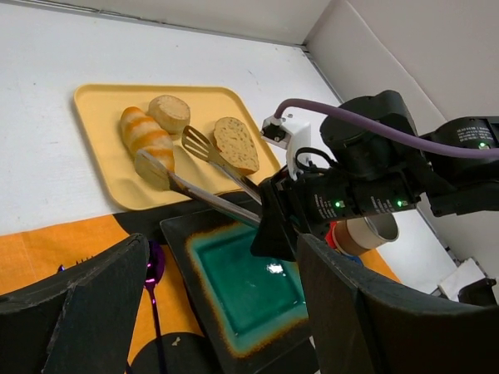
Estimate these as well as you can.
**Question:** How big is the sideways gap from the hand to the brownish slice at pixel [235, 145], and which way (inches)?
**Answer:** The TCP must translate sideways to align with the brownish slice at pixel [235, 145], by 0.3 inches to the right.

**Question:** How far in front of the end effector tip, along its axis, is the plate at pixel [248, 299] (inches)?
**Answer:** Along the tool axis, the plate at pixel [248, 299] sits beyond the tool tip by 3.4 inches.

**Question:** Which way should I jog the tool to line it up with the yellow tray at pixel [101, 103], left or right?
**Answer:** Aligning the TCP with the yellow tray requires a shift to the left.

**Question:** You're trying to reach the plate at pixel [248, 299]. Move left or right?
**Answer:** Horizontally, the plate at pixel [248, 299] is offset from the gripper to the right.

**Question:** What advance is still needed to bring the fingertips level with the brownish slice at pixel [235, 145] (inches)?
**Answer:** The gripper's remaining advance to be level with the brownish slice at pixel [235, 145] is 13.0 inches.

